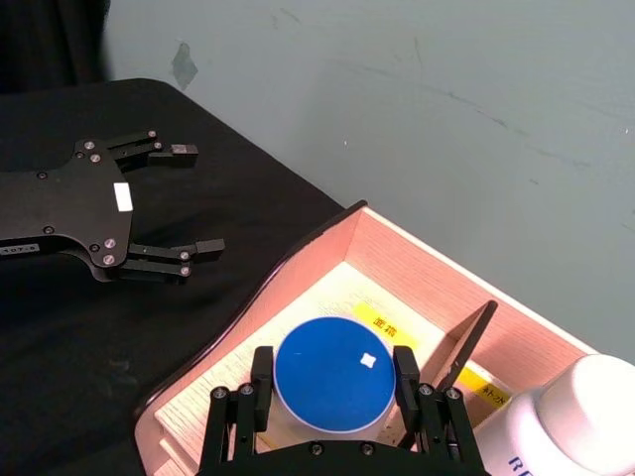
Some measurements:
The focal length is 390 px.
**Question:** What is the depth value of the tiered storage box at <298, 257>?
**Answer:** ~23.6 centimeters.

**Question:** Tell me if the white-capped bottle is nearer to the camera than 30 centimeters.
**Answer:** Yes.

**Question:** point <421, 353> further than 42 centimeters from cam
**Answer:** No.

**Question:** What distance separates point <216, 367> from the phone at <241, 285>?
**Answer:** Can't see any phone.

**Question:** camera to point <193, 443> distance pls
**Answer:** ~19.3 centimeters.

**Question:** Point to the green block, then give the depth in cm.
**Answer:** No green block in view.

